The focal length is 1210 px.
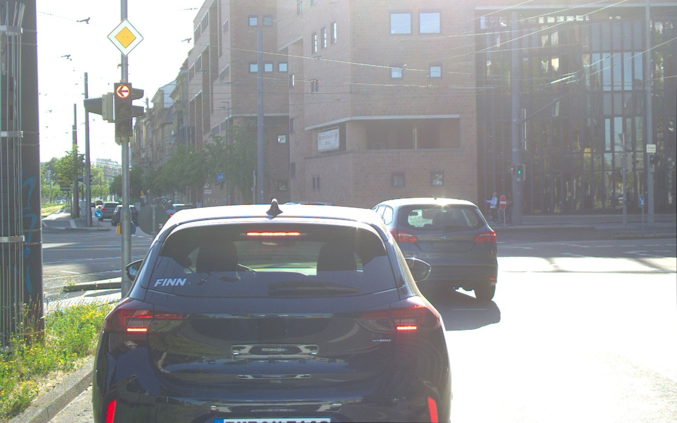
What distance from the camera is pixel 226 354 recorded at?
17.1 feet

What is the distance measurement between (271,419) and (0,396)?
3.43m

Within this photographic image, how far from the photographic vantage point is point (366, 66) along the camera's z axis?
74.6m

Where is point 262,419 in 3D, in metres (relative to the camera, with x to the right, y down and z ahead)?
(-0.32, 0.91, 5.21)

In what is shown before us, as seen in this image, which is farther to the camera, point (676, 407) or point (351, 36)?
point (351, 36)

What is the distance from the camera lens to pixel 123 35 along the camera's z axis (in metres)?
18.1

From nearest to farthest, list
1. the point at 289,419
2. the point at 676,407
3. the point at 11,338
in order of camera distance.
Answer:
the point at 289,419 < the point at 676,407 < the point at 11,338

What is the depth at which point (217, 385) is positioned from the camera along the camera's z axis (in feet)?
17.4

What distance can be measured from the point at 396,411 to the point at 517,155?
71323 mm

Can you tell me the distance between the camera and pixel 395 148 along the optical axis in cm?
7466

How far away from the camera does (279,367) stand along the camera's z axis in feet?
17.3

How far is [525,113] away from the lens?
6646 centimetres

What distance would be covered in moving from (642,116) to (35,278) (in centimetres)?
6412

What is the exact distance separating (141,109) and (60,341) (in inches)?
273

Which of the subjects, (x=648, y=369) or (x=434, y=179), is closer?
(x=648, y=369)

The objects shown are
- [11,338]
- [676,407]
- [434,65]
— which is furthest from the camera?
[434,65]

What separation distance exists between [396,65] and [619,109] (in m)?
13.7

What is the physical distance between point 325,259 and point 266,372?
0.58 m

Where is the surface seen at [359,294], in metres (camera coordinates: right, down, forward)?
(0.10, 0.39, 5.40)

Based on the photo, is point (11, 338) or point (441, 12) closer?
point (11, 338)

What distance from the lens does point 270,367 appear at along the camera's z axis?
5.31m

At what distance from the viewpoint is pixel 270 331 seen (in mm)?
5301

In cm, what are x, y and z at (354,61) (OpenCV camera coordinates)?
(112, -915, 7617)
